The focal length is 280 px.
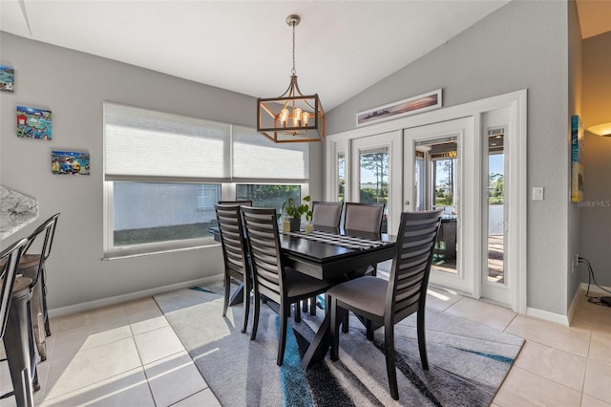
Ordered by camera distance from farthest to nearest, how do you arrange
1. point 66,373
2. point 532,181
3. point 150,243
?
point 150,243
point 532,181
point 66,373

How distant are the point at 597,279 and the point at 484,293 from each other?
4.89 feet

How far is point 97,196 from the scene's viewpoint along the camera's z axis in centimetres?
282

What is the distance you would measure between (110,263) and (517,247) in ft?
13.4

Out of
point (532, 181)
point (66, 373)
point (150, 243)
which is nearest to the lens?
point (66, 373)

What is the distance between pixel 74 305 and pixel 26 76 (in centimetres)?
214

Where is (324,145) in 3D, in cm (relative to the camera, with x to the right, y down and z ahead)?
(32, -99, 477)

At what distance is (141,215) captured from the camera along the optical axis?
3166 millimetres

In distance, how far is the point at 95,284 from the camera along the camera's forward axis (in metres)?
2.81

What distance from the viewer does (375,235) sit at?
2.48 m

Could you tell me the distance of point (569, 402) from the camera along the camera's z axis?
155 centimetres

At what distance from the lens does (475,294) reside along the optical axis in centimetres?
302

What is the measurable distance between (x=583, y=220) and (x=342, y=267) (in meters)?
3.49

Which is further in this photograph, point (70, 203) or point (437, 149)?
point (437, 149)

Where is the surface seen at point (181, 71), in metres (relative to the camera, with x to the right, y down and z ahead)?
(-1.41, -1.50, 3.15)

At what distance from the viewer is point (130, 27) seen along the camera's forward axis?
7.98 ft

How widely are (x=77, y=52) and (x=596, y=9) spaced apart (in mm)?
5166

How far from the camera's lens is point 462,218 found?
3.17 metres

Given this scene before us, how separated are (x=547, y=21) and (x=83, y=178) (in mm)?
4569

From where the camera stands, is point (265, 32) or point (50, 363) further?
point (265, 32)

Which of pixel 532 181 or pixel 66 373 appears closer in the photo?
pixel 66 373

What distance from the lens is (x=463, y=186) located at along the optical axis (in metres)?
3.16

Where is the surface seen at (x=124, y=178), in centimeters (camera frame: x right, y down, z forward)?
(-193, -27, 296)
